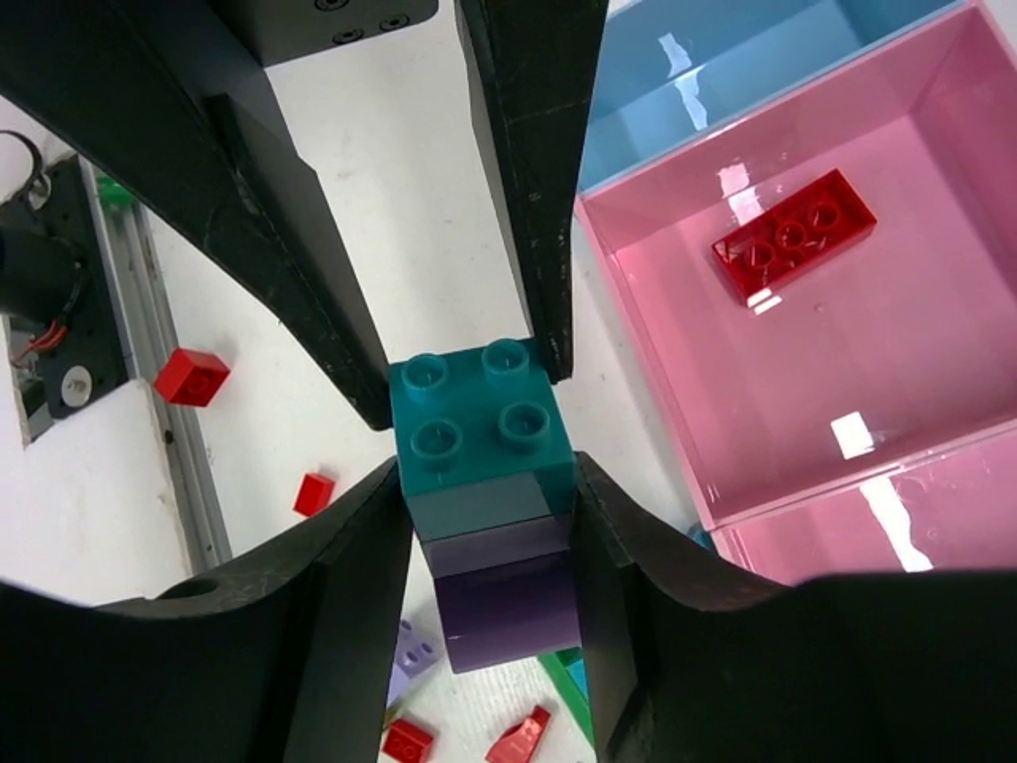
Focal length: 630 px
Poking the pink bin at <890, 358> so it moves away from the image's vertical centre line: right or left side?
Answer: Left
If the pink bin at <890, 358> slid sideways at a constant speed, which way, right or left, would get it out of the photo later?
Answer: Left
